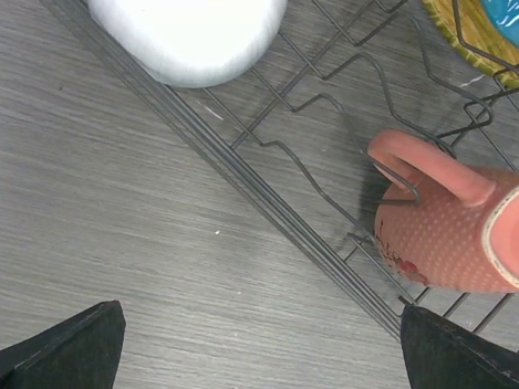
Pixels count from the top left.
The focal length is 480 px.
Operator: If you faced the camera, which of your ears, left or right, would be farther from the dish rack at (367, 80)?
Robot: Right.
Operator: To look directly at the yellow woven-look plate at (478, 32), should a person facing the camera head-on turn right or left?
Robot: Left.
